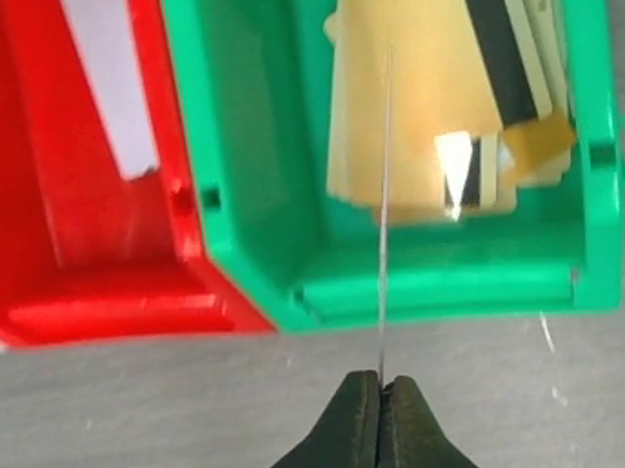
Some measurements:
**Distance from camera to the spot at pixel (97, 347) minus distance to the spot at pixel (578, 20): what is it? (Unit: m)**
Roughly 0.159 meters farther from the camera.

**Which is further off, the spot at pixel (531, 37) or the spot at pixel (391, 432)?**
The farther one is the spot at pixel (531, 37).

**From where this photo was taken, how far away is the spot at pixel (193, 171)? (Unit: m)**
That's 0.234 meters.

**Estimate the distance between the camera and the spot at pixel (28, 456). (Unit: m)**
Roughly 0.376 meters from the viewpoint.

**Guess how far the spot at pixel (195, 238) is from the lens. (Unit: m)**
0.238 meters or so.

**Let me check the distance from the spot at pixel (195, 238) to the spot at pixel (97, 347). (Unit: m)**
Around 0.137 meters.

